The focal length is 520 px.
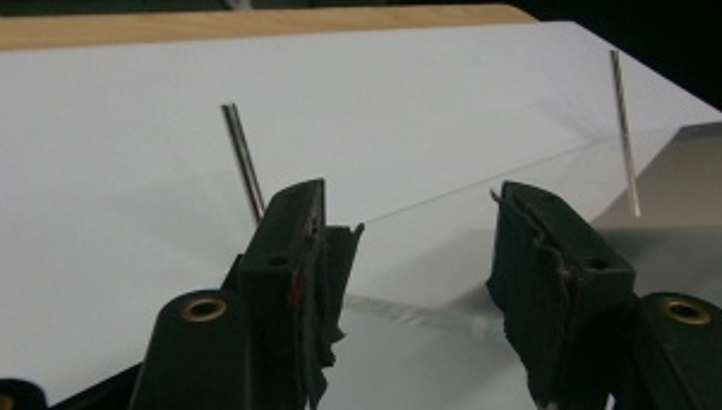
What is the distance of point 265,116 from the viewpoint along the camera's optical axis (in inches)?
11.94

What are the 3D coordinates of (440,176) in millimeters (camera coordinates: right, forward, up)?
(47, 307, 17)

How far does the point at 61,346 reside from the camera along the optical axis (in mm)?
173

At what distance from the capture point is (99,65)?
295mm

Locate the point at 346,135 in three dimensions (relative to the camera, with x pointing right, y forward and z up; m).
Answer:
(-0.009, 0.313, 0.042)

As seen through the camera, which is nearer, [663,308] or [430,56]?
[663,308]

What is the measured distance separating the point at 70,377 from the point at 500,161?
265 millimetres

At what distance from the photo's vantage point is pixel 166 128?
0.892ft

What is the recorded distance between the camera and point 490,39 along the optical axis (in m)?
0.506

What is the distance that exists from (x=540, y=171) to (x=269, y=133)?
0.567 ft

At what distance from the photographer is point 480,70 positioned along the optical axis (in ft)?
1.439

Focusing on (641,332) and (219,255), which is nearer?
(641,332)

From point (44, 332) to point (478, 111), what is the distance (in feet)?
1.002

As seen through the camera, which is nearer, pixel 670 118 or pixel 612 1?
pixel 670 118

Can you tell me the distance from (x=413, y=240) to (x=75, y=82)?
19.8 cm

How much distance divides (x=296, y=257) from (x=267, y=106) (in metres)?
0.248

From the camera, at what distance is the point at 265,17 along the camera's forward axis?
44.1 cm

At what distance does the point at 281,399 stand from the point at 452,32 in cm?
46.4

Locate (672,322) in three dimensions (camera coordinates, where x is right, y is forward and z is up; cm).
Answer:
(4.0, 6.6, -1.5)

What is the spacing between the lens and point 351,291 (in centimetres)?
22.1

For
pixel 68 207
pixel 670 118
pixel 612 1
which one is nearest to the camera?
pixel 68 207

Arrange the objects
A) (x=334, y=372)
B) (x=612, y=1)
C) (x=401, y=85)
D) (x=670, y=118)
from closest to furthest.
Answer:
1. (x=334, y=372)
2. (x=401, y=85)
3. (x=670, y=118)
4. (x=612, y=1)

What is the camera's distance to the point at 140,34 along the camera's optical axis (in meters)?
0.366
